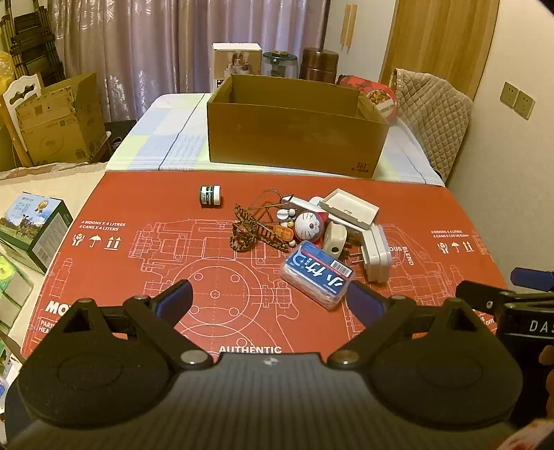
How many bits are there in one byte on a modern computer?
Eight bits
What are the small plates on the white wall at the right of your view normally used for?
Switching lights or supplying power
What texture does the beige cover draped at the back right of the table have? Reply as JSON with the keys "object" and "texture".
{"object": "beige cover", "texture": "quilted"}
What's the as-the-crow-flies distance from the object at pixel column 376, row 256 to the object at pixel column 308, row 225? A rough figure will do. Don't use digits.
four inches
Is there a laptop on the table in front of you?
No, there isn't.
